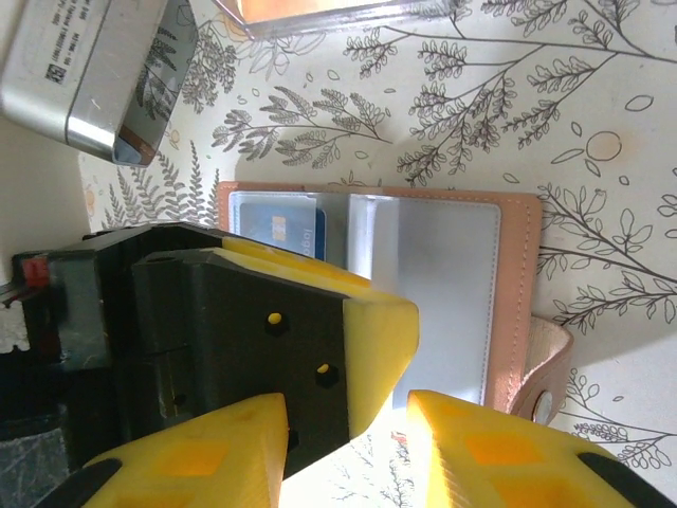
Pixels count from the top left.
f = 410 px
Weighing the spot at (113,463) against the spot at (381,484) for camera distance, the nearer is the spot at (113,463).
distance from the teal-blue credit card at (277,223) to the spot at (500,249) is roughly 3.8 inches
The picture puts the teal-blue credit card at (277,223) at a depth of 7.5 inches.
